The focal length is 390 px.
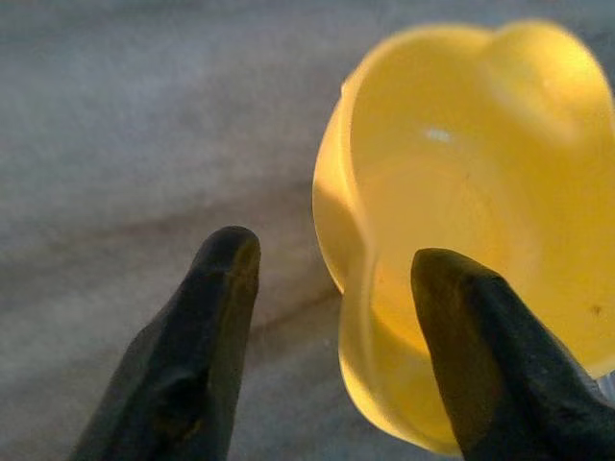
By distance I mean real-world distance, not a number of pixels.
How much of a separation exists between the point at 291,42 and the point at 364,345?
126 millimetres

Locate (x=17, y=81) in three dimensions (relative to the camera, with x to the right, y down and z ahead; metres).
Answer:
(-0.092, -0.046, 0.123)

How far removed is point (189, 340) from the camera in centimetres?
6.2

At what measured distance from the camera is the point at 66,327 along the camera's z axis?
11.5 centimetres

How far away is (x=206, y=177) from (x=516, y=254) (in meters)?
0.14

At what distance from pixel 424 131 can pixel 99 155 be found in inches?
4.94

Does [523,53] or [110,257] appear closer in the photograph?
[110,257]

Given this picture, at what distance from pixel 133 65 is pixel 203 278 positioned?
0.328 feet

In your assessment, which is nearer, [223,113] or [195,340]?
[195,340]

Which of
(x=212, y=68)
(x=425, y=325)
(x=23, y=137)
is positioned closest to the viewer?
(x=425, y=325)

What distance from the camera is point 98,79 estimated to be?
13.1 centimetres

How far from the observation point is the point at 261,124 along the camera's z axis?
5.65 inches

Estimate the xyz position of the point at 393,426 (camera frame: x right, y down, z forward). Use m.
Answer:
(0.019, 0.046, 0.089)

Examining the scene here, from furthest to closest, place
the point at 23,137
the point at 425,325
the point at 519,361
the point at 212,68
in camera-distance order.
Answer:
the point at 212,68 → the point at 23,137 → the point at 425,325 → the point at 519,361

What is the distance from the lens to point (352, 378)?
0.09 m

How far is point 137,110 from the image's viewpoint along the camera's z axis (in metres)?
0.13

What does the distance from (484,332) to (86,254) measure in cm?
11.4

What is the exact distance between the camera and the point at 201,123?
0.14m

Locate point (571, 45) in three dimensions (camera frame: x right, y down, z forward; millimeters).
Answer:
(98, -67, 144)

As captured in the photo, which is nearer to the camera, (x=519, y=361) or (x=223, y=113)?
(x=519, y=361)

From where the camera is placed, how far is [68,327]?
0.378 ft

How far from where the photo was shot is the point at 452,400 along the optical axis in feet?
0.26

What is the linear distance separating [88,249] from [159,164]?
3.4 cm
